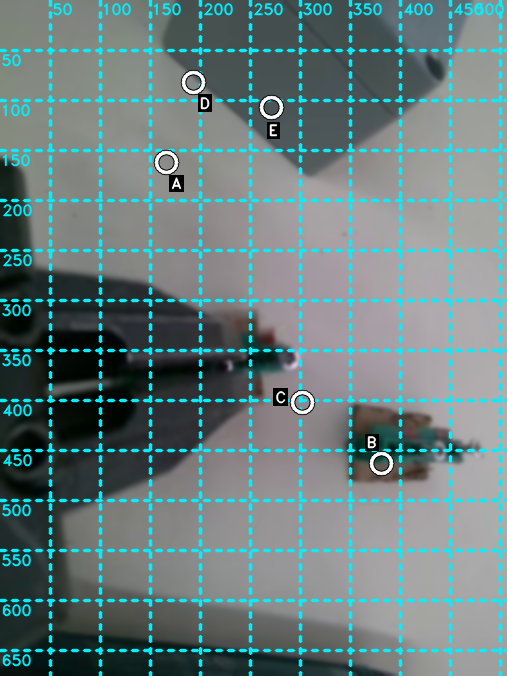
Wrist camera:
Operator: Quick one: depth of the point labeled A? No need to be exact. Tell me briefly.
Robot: Its depth is about 116 millimeters.
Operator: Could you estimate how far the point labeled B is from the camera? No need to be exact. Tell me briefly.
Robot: About 132 millimeters.
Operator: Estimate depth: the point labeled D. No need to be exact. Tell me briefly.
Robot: Somewhere near 121 millimeters.
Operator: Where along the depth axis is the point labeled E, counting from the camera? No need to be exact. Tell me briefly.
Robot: It's 125 millimeters away.
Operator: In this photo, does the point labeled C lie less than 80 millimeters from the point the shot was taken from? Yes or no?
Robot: no
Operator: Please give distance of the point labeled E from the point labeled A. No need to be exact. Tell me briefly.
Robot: Best guess: 38 millimeters.
